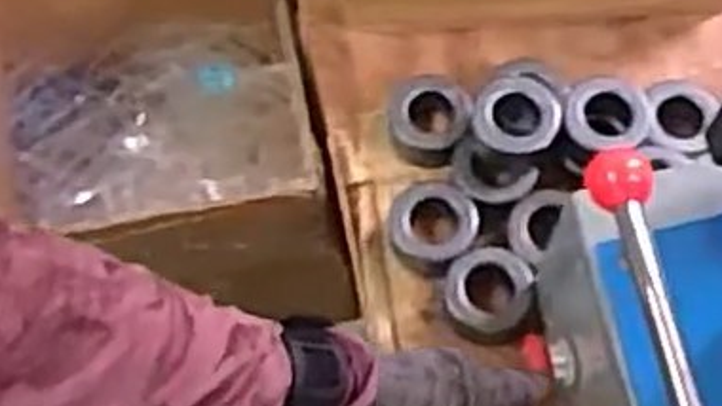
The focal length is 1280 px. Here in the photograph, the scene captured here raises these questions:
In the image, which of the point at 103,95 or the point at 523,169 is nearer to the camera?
the point at 523,169

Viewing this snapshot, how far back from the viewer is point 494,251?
2.907 feet

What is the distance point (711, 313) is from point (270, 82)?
0.659m

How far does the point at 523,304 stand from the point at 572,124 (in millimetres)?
131

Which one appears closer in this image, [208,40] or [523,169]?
[523,169]

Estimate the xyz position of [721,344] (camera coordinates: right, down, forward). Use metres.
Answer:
(0.191, 0.075, 0.683)

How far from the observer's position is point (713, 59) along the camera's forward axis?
3.217 ft

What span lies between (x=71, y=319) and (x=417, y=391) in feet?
0.674

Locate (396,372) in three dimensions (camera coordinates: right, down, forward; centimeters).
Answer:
(1.8, 8.5, 64.8)

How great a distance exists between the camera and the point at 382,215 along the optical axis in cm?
94.1

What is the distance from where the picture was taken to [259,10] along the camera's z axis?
124.9 centimetres

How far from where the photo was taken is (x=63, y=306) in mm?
498

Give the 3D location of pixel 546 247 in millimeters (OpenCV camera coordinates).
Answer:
(127, 31, 882)

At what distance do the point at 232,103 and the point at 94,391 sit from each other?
2.473 feet

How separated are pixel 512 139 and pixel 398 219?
0.322ft

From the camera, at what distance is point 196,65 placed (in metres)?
1.276

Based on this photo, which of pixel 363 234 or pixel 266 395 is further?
pixel 363 234

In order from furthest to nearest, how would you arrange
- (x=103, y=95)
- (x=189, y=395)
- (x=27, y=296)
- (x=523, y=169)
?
(x=103, y=95) → (x=523, y=169) → (x=189, y=395) → (x=27, y=296)

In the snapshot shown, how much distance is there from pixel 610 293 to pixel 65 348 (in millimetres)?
332

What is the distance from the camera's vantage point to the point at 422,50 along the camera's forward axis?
0.996m

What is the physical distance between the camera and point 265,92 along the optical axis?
123.5cm

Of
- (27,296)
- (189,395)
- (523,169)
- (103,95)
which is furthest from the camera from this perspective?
(103,95)

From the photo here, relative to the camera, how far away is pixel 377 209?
3.095 ft
